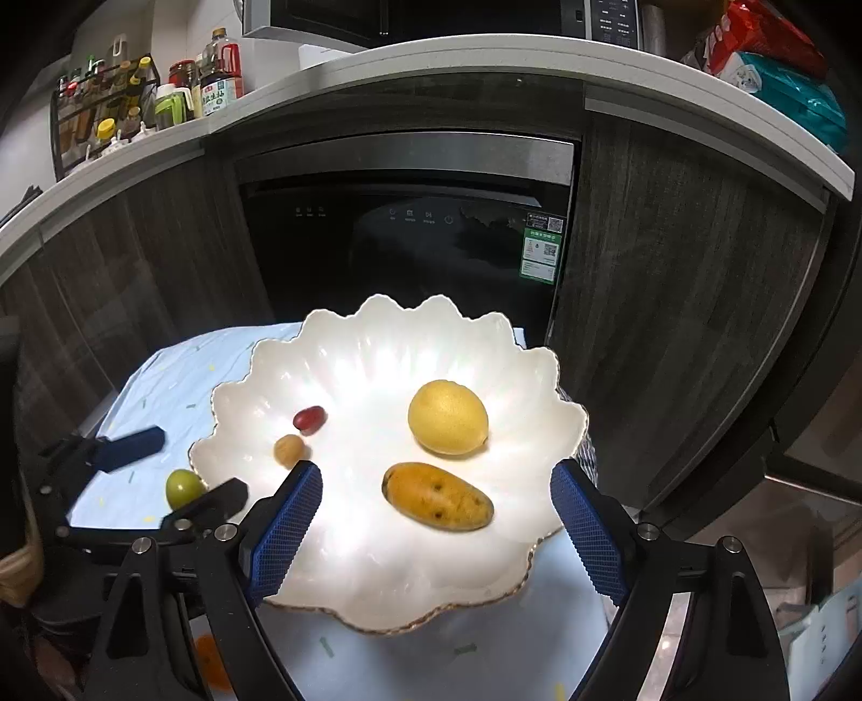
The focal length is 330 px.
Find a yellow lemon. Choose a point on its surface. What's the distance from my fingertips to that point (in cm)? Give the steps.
Where the fingertips would meet: at (438, 462), depth ≈ 12.9 cm
Yellow lemon: at (447, 417), depth ≈ 23.3 cm
Forward = object depth − fingertip depth = 23.3 − 12.9 = 10.4 cm
Right of the fingertips ≈ 0.7 cm
Down from the fingertips ≈ -0.4 cm
Distance = √(forward² + right² + down²) = √(10.4² + 0.7² + (-0.4)²) = 10.4 cm
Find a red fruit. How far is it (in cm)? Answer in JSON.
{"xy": [310, 419], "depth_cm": 27.0}
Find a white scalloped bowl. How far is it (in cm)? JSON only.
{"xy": [366, 565], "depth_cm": 19.4}
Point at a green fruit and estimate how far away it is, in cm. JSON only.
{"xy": [183, 485], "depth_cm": 19.7}
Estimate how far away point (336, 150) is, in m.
0.38
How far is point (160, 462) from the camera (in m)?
0.25
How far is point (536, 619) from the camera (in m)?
0.17
